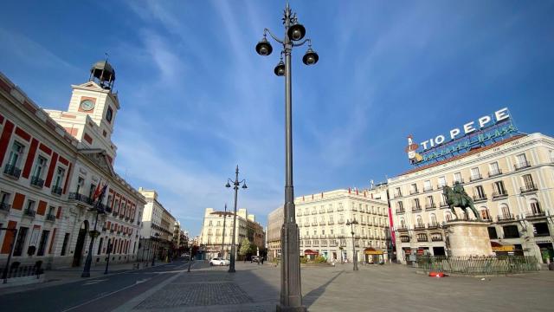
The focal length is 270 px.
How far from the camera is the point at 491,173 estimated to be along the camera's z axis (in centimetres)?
4022

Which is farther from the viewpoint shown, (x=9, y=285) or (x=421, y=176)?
(x=421, y=176)

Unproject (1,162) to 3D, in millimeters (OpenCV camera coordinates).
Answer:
(-18825, 443, 18656)

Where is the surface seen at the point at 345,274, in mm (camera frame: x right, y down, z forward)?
(5990, 10284, 23781)

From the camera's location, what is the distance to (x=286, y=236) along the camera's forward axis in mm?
6898

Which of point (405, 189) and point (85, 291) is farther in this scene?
point (405, 189)

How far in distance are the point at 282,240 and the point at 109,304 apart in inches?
291

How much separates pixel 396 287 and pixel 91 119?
39.7 meters

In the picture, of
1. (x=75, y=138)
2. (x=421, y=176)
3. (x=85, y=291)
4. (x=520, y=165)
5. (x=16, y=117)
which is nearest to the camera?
(x=85, y=291)

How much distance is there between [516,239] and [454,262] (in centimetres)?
2785

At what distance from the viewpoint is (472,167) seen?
42.9m

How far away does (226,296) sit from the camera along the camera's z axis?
35.7 feet

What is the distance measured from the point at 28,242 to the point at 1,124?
9.89 metres

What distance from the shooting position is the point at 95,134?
36562mm

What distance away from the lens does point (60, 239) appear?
26.2 metres

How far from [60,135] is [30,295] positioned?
59.8ft

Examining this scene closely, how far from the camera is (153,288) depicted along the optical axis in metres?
14.4

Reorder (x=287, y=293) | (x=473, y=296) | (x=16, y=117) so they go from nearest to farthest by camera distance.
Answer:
1. (x=287, y=293)
2. (x=473, y=296)
3. (x=16, y=117)

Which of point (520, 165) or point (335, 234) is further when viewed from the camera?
point (335, 234)

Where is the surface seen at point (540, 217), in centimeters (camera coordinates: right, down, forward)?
(3265, 767, 3384)

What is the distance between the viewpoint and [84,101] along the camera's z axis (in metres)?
38.8

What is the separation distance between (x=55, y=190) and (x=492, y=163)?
54.5 m

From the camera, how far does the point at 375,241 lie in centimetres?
6644
